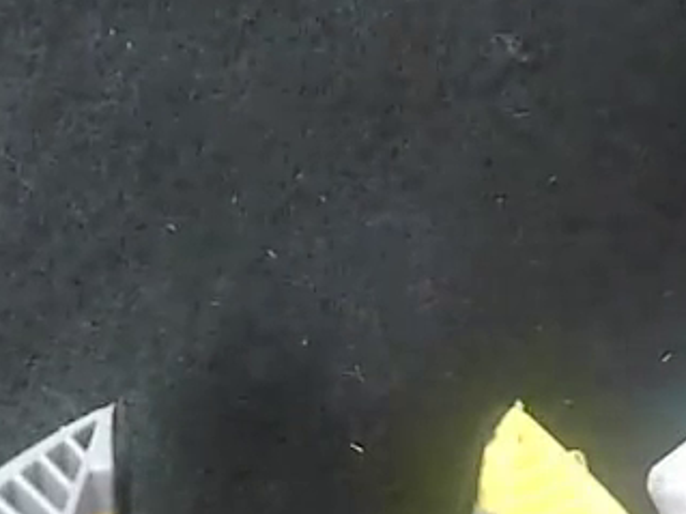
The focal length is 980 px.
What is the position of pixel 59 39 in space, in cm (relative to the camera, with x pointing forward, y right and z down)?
(15.0, -4.4, -3.4)

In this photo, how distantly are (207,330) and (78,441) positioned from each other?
40 mm

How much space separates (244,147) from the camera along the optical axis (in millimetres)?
153

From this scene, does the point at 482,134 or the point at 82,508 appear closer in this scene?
the point at 82,508

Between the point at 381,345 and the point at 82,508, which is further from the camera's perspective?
the point at 381,345

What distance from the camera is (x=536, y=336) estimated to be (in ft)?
0.520

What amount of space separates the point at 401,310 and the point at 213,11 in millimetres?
55

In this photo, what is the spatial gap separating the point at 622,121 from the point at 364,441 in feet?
0.217

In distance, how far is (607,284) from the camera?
0.530 feet

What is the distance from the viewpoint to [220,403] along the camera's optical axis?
0.148 meters

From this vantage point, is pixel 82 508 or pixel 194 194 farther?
pixel 194 194

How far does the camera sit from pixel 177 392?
0.482 ft

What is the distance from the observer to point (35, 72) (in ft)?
0.487

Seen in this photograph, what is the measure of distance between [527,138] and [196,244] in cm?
5.6

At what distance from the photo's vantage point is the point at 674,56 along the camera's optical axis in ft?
0.551

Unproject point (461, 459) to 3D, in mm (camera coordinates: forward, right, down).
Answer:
(154, 18, 31)

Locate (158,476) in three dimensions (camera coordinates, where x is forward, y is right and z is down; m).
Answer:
(0.145, -0.028, 0.033)

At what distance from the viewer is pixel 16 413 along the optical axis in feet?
0.467

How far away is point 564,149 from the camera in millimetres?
163

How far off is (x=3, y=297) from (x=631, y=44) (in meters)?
0.108

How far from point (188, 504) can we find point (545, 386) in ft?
0.192
